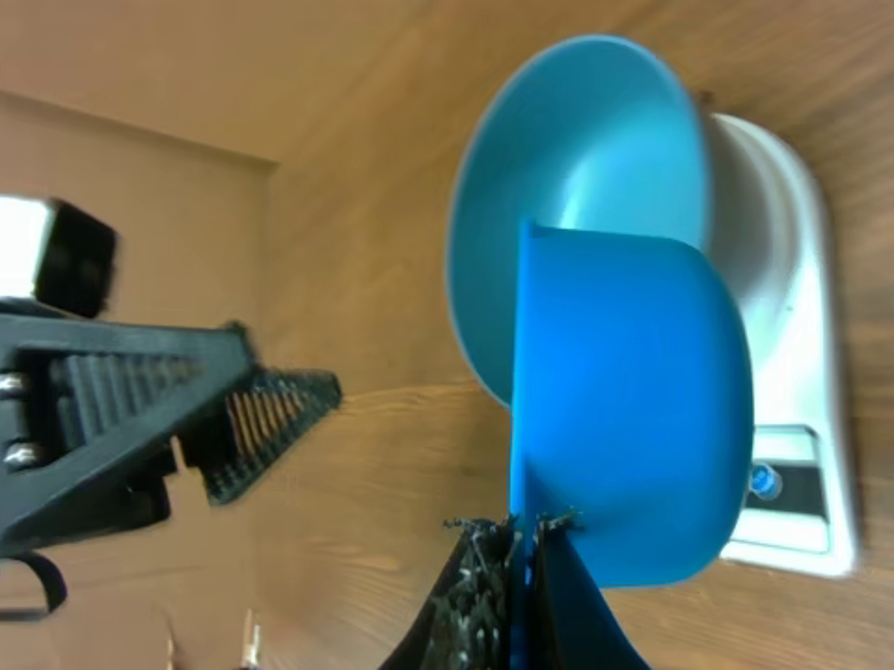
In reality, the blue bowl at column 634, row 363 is 4 centimeters wide.
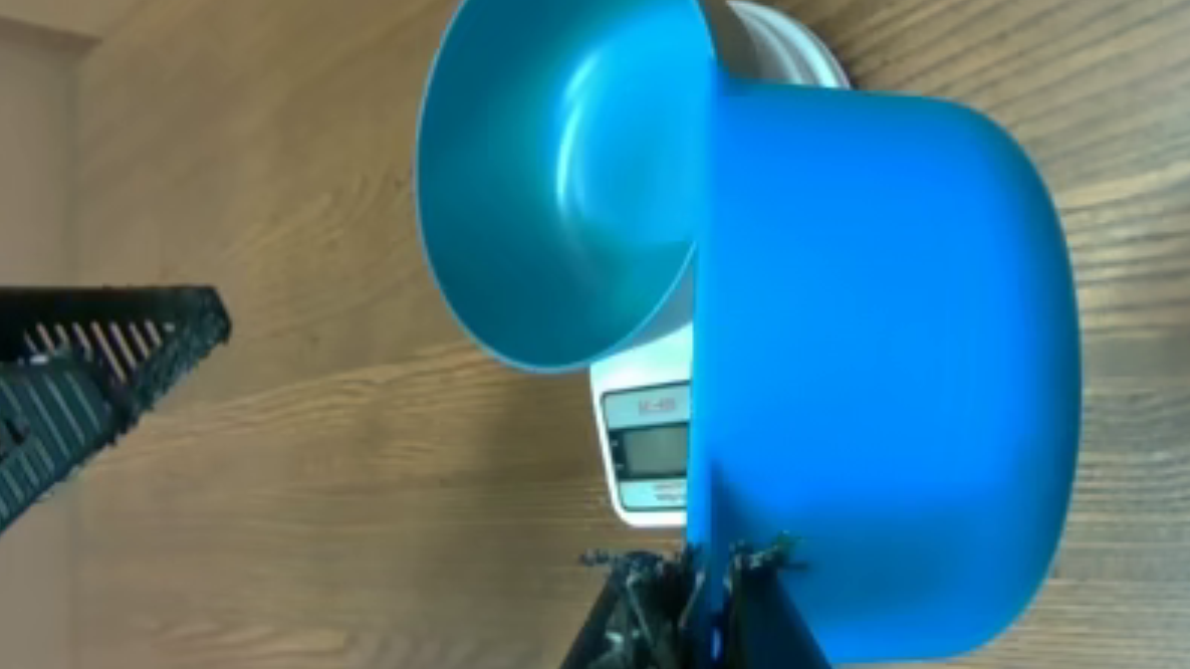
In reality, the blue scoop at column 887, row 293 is 4 centimeters wide.
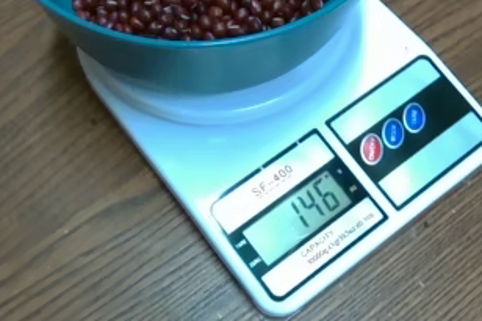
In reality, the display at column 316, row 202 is 2 centimeters wide.
